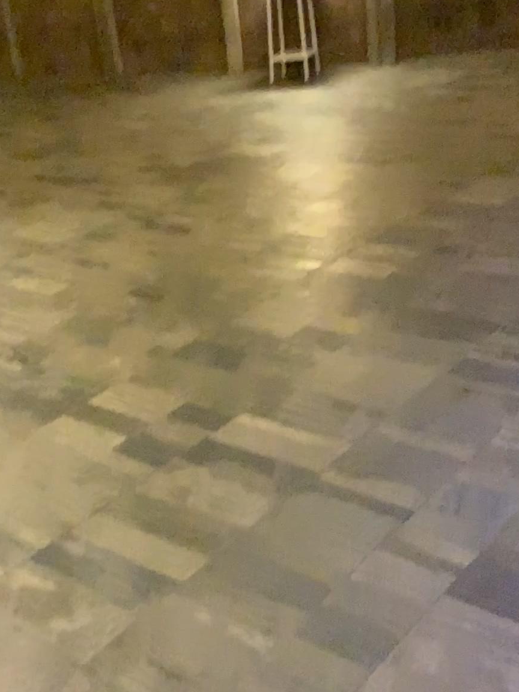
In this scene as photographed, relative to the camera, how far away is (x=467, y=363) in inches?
180

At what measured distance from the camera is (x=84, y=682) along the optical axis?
2802mm

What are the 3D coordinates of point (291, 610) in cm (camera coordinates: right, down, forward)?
(10, 85, 303)

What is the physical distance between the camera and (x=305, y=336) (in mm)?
5020

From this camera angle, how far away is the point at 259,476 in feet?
12.5

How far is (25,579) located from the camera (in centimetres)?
331

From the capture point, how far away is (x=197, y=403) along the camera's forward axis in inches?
175

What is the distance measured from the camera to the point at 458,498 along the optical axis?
3513 millimetres

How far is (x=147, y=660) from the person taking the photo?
287cm

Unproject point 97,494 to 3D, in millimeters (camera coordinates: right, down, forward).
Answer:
(-650, 594, 3803)

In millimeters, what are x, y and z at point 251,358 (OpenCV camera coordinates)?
(-43, 65, 4827)

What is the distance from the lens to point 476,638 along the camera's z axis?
9.27 ft
